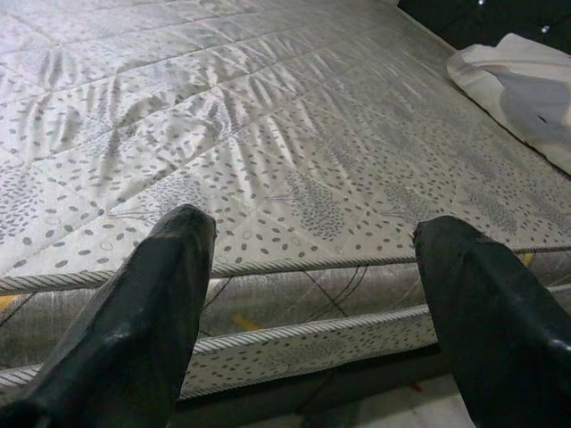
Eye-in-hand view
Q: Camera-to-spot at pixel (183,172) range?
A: roughly 0.394m
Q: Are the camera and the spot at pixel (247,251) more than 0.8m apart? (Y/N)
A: N
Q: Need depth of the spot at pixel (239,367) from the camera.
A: roughly 0.385m
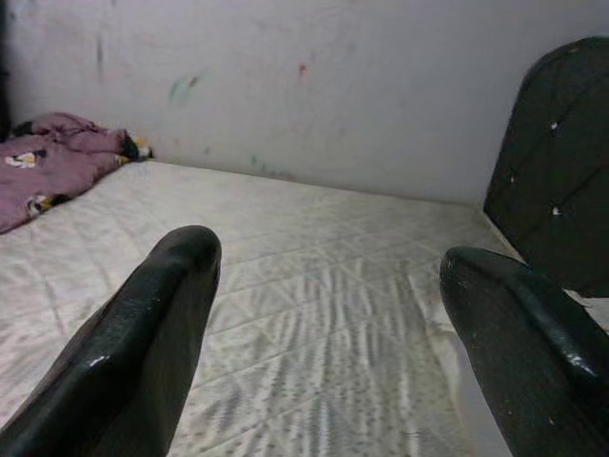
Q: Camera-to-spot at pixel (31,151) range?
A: roughly 1.268m
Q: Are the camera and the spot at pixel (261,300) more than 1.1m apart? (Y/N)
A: N
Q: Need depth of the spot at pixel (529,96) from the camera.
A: roughly 1.126m
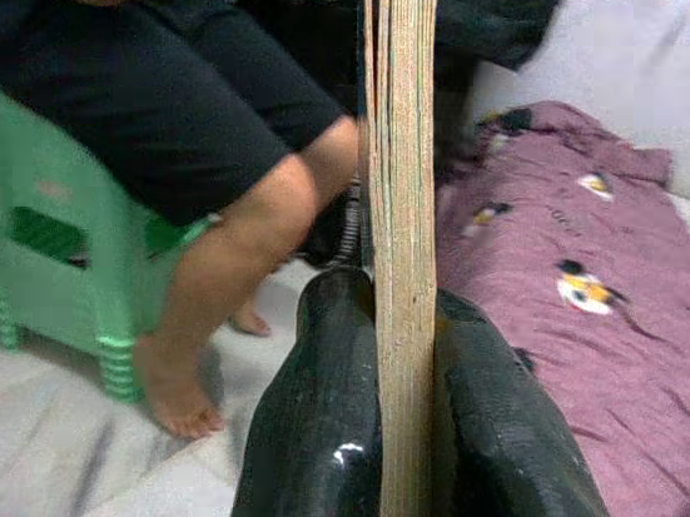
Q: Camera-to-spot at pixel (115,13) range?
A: roughly 0.606m
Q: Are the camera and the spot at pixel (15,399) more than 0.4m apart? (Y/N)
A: Y
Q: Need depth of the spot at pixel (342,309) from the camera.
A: roughly 0.074m
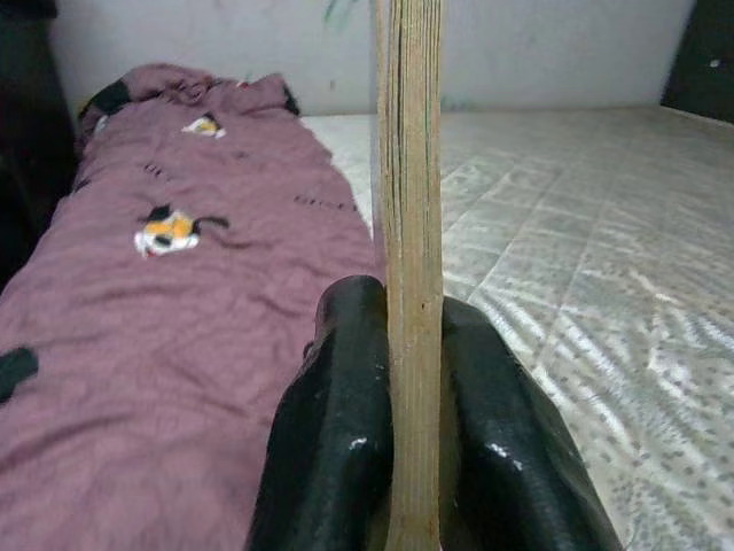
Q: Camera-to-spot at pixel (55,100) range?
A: roughly 1.082m
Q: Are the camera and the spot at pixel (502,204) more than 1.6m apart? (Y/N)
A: N
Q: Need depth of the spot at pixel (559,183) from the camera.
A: roughly 0.890m
